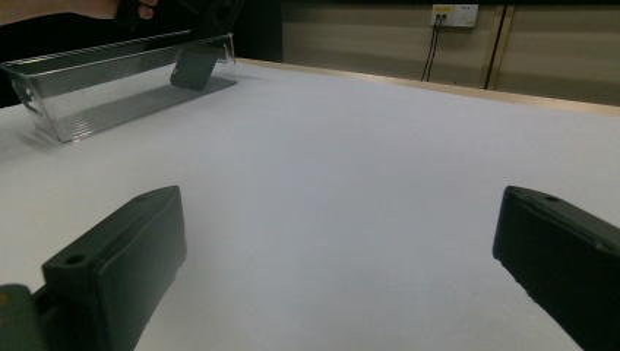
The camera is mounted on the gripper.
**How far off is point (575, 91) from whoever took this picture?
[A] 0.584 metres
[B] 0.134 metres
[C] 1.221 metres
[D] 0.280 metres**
C

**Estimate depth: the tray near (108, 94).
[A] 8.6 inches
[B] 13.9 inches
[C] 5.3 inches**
B

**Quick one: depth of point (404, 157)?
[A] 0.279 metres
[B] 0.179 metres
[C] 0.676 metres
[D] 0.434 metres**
A

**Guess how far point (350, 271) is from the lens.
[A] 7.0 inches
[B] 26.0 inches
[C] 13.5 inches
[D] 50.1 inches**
A

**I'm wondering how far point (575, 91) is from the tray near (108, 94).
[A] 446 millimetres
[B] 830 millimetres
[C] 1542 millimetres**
C

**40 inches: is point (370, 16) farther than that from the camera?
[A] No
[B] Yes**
B

